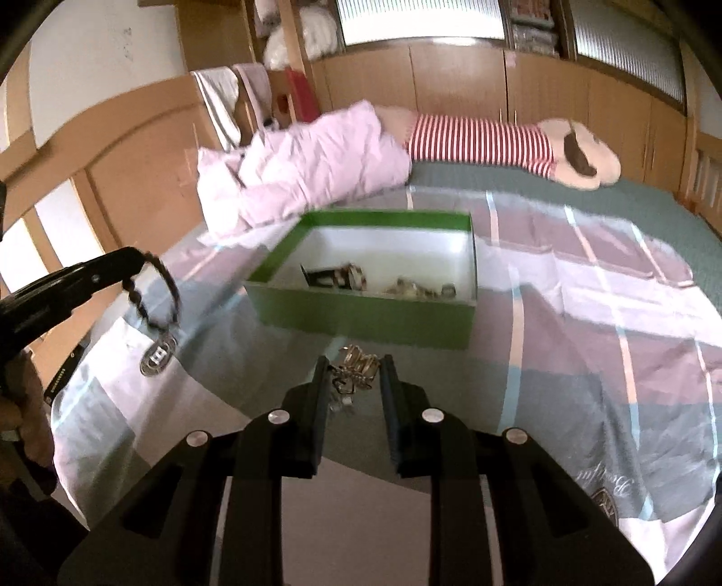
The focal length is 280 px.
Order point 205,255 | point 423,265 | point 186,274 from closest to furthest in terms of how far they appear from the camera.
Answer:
point 423,265, point 186,274, point 205,255

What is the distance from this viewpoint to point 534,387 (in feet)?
0.770

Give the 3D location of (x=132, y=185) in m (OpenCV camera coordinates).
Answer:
(-0.513, -0.247, 0.444)

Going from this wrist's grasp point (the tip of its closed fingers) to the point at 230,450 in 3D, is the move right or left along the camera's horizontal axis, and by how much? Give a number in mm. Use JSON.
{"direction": "left", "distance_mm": 39}

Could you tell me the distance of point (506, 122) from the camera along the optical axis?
0.850m

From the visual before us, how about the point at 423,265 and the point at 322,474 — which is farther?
the point at 423,265

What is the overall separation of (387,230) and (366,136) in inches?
13.85

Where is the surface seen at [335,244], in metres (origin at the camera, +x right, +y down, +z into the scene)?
(-0.038, -0.087, 0.485)

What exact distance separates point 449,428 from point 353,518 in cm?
18.2

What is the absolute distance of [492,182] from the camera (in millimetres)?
659

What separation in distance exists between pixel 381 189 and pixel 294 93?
2.271 feet

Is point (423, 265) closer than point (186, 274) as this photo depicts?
Yes

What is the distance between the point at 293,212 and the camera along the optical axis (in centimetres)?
60.5

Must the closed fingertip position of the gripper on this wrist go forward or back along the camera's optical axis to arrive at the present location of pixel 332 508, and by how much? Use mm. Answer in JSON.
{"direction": "forward", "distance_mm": 55}

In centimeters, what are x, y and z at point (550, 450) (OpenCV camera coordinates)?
(18.0, 14.6, 18.0)

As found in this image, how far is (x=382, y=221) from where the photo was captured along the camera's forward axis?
1.436 ft

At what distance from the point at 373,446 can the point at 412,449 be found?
18.4 cm

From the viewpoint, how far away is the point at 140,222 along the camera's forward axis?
488mm

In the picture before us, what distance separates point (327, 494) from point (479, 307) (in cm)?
28.0

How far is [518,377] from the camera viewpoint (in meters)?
0.250

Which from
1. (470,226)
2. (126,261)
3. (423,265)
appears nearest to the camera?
(126,261)

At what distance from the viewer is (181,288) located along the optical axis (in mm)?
480

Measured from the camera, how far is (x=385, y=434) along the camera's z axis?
0.234m

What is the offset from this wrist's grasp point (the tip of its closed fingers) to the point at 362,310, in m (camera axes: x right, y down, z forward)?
(0.004, -0.019, 0.162)

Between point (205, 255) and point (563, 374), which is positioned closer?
point (563, 374)

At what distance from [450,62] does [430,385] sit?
1.161 metres

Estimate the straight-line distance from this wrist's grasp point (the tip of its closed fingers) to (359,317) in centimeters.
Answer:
17.2
